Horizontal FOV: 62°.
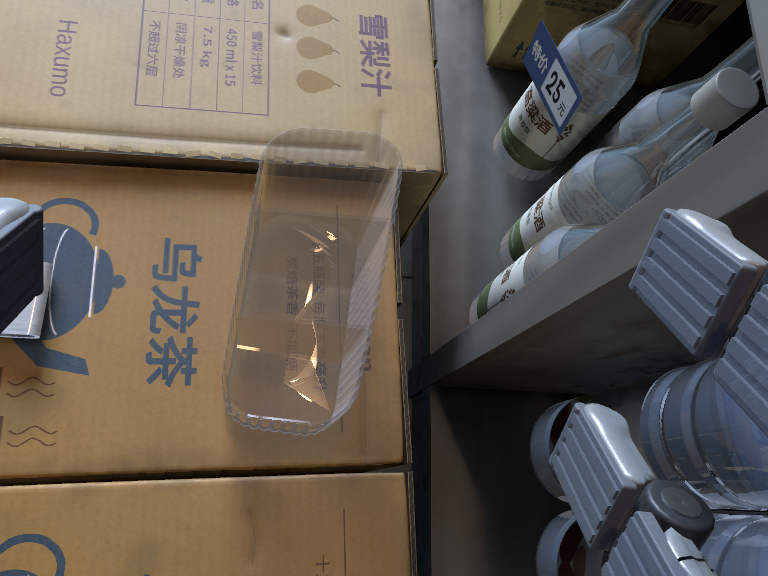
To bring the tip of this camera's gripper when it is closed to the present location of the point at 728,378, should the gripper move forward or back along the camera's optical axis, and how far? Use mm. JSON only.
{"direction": "back", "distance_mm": 34}

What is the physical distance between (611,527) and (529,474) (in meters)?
0.439

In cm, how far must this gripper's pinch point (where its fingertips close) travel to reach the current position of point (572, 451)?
7.1

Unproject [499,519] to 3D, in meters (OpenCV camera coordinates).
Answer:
(0.098, 0.197, 0.545)

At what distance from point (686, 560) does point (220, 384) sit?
0.329 meters

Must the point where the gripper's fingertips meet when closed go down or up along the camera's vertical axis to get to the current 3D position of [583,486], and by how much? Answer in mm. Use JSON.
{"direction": "down", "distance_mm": 45}

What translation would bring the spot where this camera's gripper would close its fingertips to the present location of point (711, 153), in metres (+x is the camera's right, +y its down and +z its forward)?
(0.128, -0.052, 0.086)

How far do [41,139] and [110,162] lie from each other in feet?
0.143

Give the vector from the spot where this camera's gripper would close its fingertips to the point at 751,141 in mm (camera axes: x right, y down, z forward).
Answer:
(132, -52, 67)

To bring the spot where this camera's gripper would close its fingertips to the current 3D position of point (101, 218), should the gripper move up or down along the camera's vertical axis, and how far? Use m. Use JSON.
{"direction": "up", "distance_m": 0.049}

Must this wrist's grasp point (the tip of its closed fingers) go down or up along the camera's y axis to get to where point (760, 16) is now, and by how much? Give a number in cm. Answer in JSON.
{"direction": "up", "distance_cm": 9.3}

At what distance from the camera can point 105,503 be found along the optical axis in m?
0.374

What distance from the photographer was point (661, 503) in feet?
0.442

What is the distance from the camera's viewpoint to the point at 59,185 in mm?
426

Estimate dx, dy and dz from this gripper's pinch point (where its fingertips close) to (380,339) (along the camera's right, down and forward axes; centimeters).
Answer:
(0.7, 3.3, 29.3)

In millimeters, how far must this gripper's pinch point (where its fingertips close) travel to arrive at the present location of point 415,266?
528

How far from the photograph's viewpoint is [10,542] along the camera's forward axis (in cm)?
35.8

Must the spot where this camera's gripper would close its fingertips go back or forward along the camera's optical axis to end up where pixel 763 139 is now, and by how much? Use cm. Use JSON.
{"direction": "forward", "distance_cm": 6.2}

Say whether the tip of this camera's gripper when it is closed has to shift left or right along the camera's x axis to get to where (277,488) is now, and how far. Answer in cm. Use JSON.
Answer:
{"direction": "left", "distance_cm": 5.6}

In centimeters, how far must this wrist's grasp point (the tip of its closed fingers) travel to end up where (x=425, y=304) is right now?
46.1
